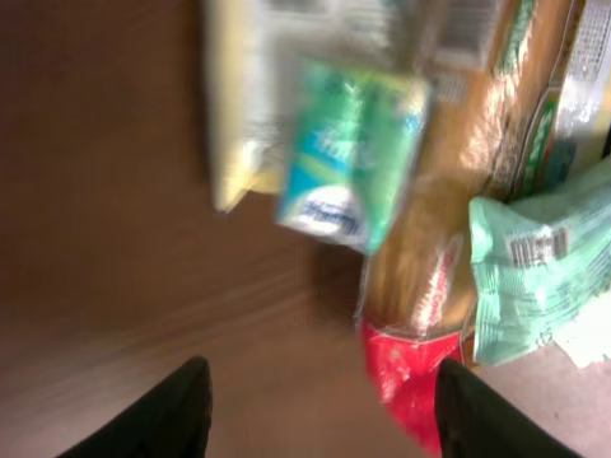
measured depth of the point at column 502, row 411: 7 cm
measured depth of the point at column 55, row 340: 29 cm
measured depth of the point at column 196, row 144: 25 cm
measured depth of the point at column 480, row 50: 15 cm
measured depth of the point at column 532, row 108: 17 cm
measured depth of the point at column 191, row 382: 8 cm
